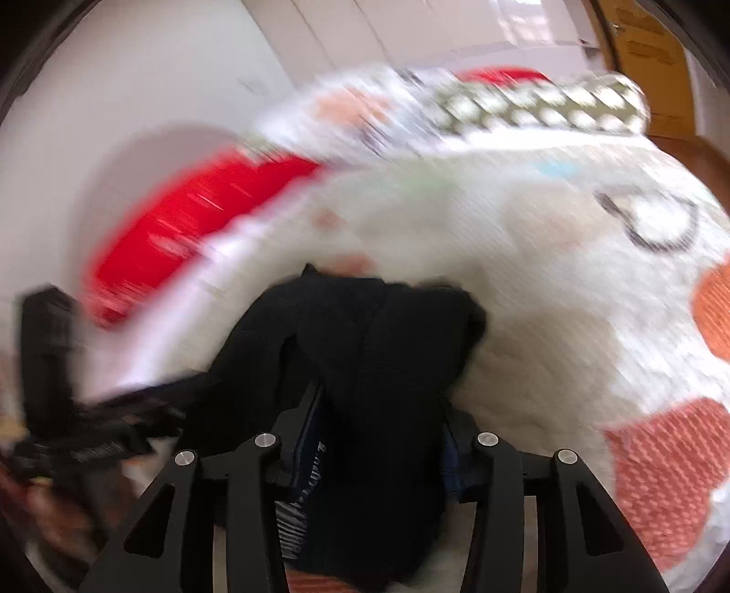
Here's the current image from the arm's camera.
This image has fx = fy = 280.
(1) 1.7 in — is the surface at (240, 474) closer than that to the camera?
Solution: No
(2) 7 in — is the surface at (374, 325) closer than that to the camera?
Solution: Yes
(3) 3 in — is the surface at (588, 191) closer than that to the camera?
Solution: No
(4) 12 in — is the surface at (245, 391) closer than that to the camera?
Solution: Yes
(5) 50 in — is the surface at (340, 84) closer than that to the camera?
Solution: Yes
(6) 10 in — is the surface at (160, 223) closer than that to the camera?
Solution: No
